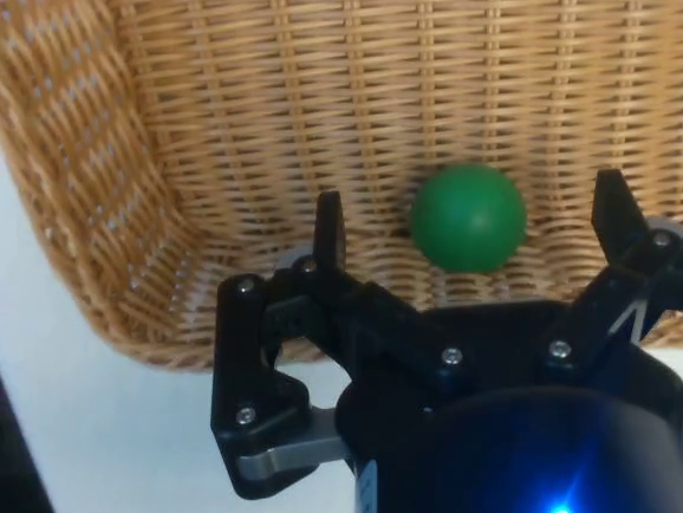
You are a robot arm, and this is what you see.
Scanning this image right to left, as in Arabic, would you reach the basket @ (177, 128) before or after the centre? -> after
To drop the green ball out of the shot soonest, which way should the camera pan, right or left? -> left
